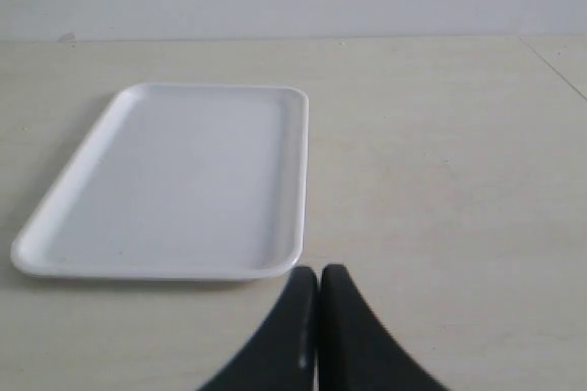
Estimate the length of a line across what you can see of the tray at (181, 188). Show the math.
Physical span ≈ 19.6 cm
Edge pixels: (58, 178), (305, 185)
Span in pixels = √((305 − 58)² + (185 − 178)²) = 247 px
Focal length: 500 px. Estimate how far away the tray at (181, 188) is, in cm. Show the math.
Depth = focal length × physical span ÷ span in pixels = 500 × 19.6 ÷ 247 = 39.7 cm
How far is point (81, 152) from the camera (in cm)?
43.0
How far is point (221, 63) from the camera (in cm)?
59.6
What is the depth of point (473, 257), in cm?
35.9
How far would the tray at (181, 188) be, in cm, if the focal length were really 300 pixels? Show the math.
Depth = focal length × physical span ÷ span in pixels = 300 × 19.6 ÷ 247 = 23.8 cm
